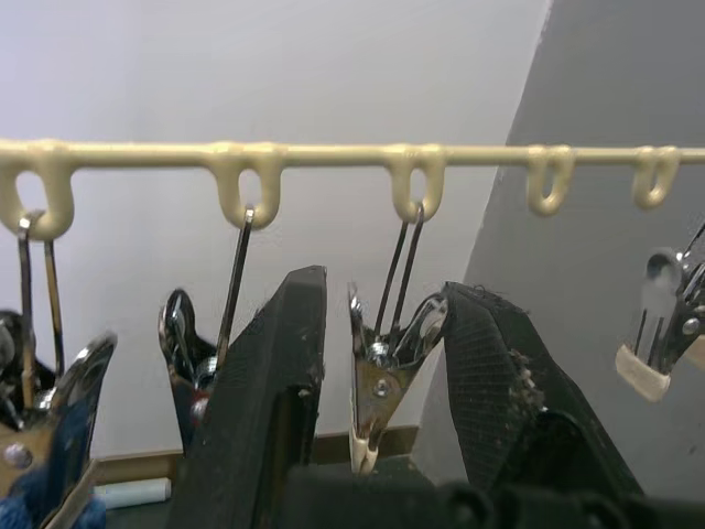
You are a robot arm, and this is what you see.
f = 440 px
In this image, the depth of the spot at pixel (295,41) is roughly 531 millimetres.
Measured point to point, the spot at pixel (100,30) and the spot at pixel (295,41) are 212 millimetres apart.
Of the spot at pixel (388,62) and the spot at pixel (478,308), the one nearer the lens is the spot at pixel (478,308).
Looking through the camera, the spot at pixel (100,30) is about 472 millimetres away.
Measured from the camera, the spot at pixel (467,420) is 79 millimetres away.
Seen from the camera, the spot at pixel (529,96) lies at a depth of 695 millimetres.
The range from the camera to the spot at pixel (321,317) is 81 millimetres.
